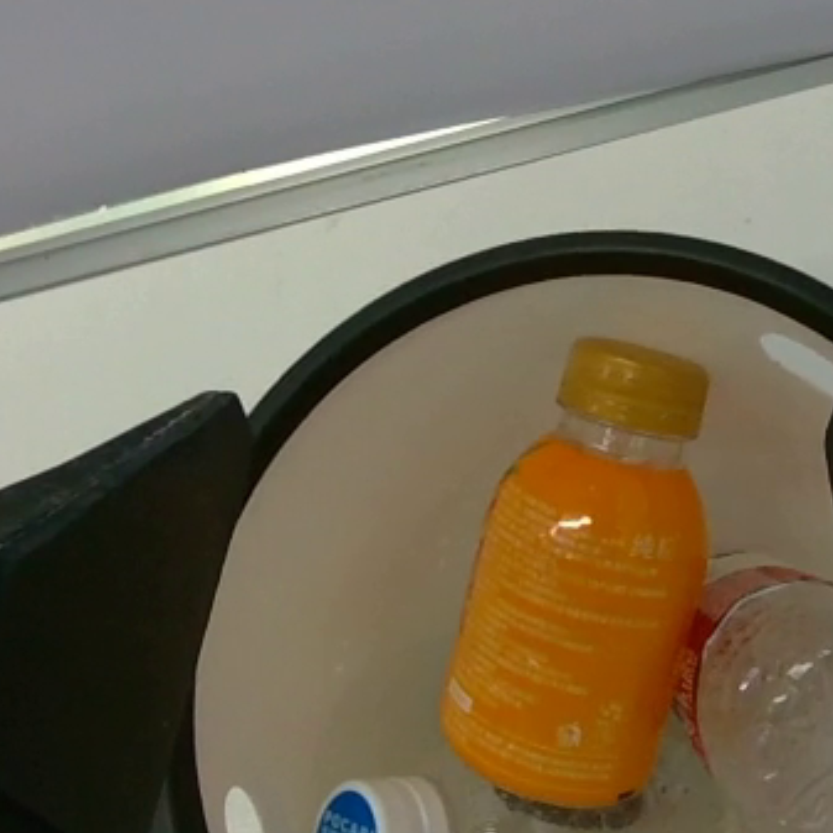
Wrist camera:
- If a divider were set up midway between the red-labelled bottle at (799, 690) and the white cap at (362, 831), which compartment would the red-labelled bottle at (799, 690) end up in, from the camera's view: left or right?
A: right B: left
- A
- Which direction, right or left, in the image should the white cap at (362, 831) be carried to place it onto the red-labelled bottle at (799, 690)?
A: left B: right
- B
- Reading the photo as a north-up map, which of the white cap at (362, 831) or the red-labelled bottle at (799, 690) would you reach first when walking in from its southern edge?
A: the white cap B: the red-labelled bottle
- A
